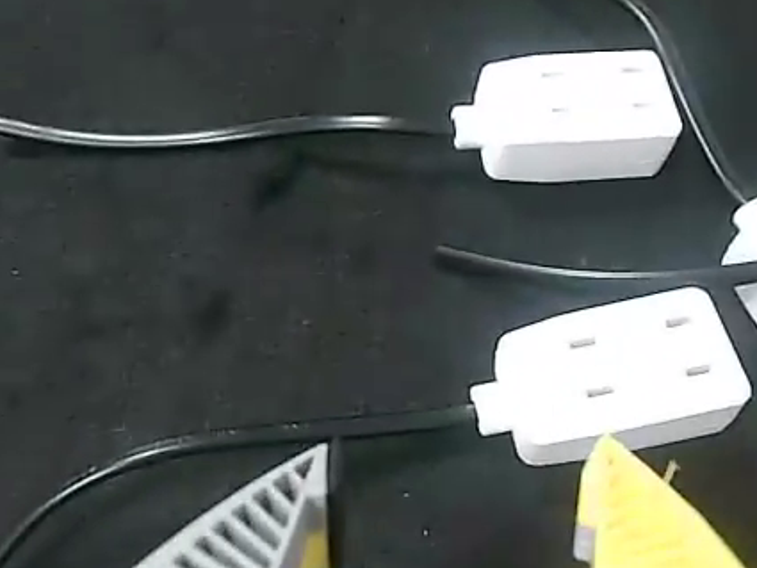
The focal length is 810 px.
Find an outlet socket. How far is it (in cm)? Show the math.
Position in the image: (610, 376)
Endpoints: (477, 409), (736, 352)
Size in the image = √((736 − 477)² + (409 − 352)²) = 265 px
Actual size ≈ 5.7 cm
Depth = focal length × actual size ÷ size in the image = 810 × 5.7 ÷ 265 = 17.4 cm
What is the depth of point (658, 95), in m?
0.213
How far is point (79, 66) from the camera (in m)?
0.244
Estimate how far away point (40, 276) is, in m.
0.213
